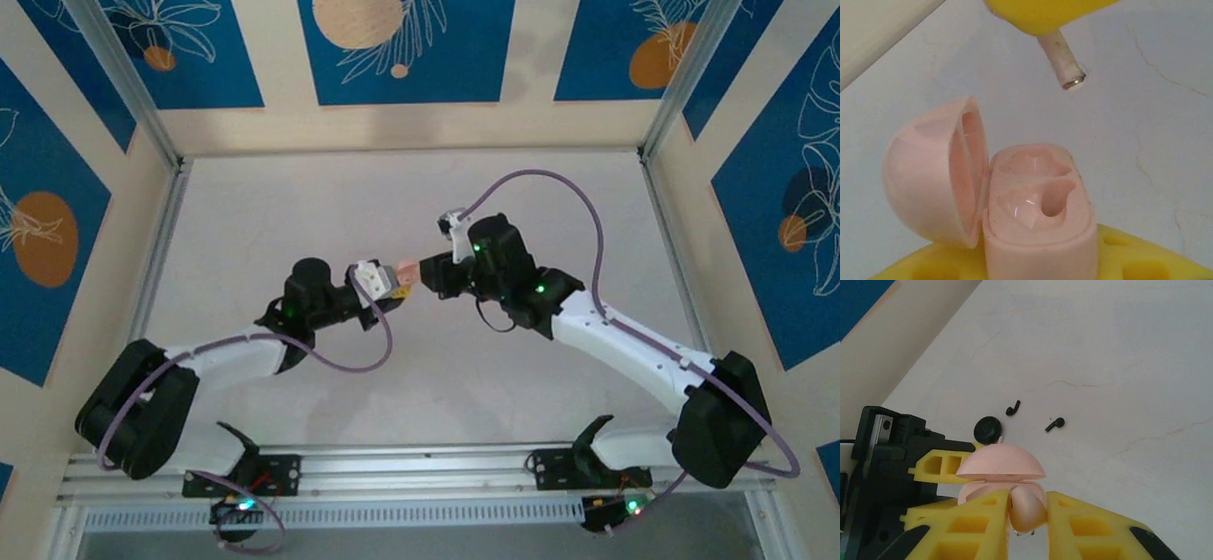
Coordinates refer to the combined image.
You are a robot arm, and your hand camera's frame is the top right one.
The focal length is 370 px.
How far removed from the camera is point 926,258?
0.07 meters

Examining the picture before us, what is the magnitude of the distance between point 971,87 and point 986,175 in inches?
15.07

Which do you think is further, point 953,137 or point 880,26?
point 880,26

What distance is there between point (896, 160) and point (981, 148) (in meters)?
0.02

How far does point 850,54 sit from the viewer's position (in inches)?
22.64

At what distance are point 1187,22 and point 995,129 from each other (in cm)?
26.5

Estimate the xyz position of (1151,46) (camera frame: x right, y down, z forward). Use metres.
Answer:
(0.145, -0.109, 0.411)

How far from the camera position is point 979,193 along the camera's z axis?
7.4 centimetres

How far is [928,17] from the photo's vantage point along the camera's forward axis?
0.65 m

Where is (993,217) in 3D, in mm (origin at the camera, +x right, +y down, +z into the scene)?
(-6, 13, 65)

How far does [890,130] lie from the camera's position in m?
0.43

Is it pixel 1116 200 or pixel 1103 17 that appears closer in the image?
pixel 1116 200

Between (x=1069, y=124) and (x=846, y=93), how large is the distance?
0.35 metres

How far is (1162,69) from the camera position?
1.239 ft

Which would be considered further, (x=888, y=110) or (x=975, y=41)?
(x=975, y=41)

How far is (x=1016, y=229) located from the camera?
62 mm

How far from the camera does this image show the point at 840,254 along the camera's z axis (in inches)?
12.87

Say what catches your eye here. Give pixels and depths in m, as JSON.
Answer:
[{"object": "pink earbud", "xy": [1063, 61], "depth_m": 0.079}, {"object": "pink charging case", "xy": [1039, 236], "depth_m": 0.060}, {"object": "lid", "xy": [934, 175], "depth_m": 0.057}]
